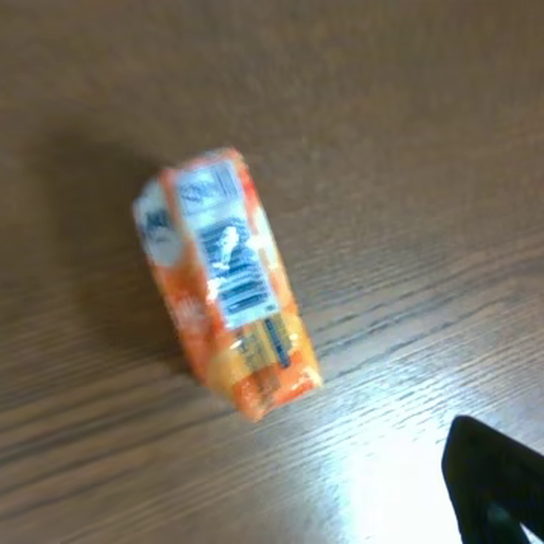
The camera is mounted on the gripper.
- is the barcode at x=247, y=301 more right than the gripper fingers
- Yes.
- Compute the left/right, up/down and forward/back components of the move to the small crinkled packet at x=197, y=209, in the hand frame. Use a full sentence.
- In the end effector's own frame, reaching the small crinkled packet takes a move of 0.2 cm left, 3.0 cm up and 5.4 cm forward.
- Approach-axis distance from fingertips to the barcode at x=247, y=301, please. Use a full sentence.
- The axial distance from the jaws to the barcode at x=247, y=301 is 4.5 cm.
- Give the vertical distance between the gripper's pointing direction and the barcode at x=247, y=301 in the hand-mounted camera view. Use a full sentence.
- Measured in the wrist cam image, the barcode at x=247, y=301's vertical distance from the end effector's aim line is 0.7 cm up.
